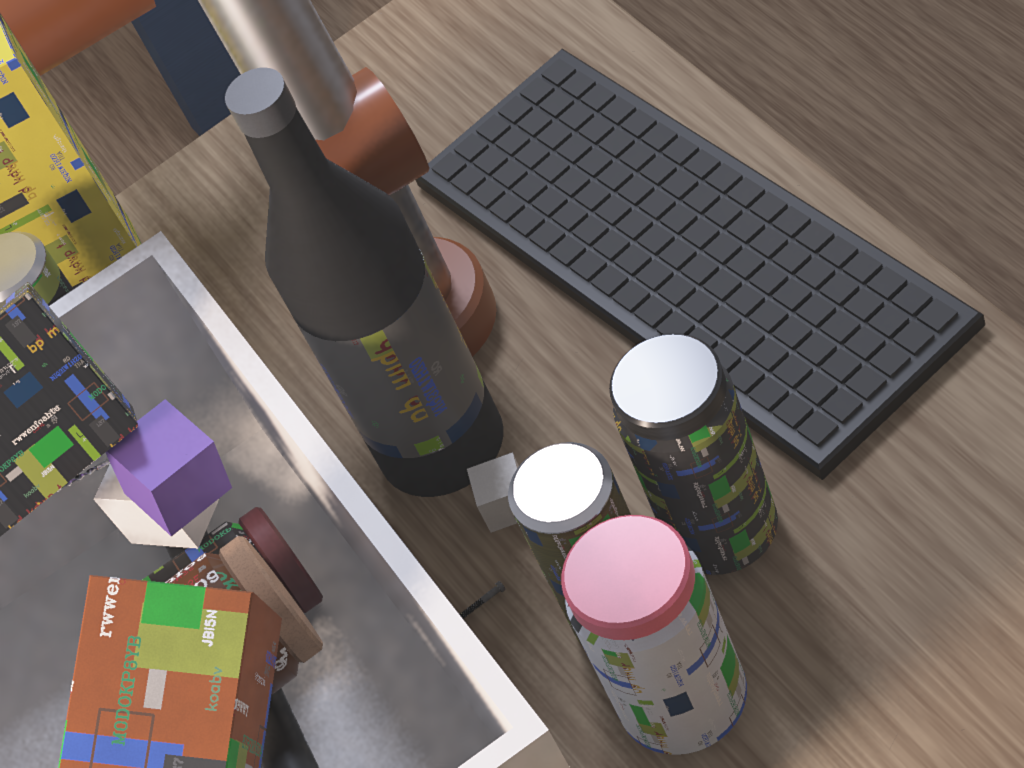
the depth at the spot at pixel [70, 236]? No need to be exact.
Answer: 143 cm.
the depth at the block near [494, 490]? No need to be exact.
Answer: 129 cm.
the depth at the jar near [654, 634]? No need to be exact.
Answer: 110 cm.
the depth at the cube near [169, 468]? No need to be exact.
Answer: 119 cm.
